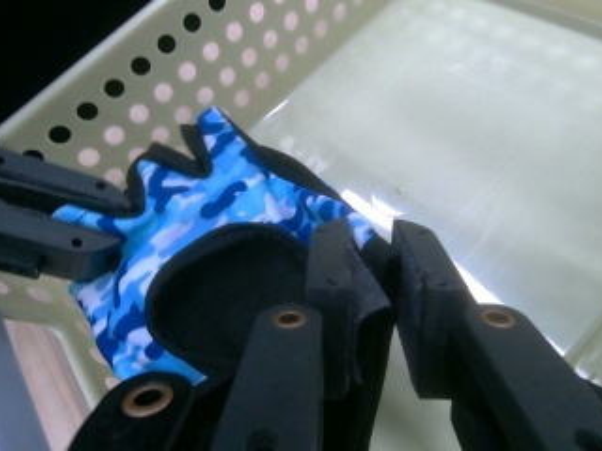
What's the z-distance of pixel [174, 109] from the camera? about 20.6 centimeters
Give me the range from the camera to pixel [364, 290]. about 8.8 centimeters
What's the distance from my viewpoint to the glove at [205, 207]? about 11.9 centimeters
How much extra depth does pixel [211, 104] have over pixel [126, 258]? about 10.1 centimeters
Give me the range from the camera to pixel [100, 388]. about 14.7 centimeters
What depth would a depth sensor at the camera report for pixel [473, 316]? about 6.7 centimeters
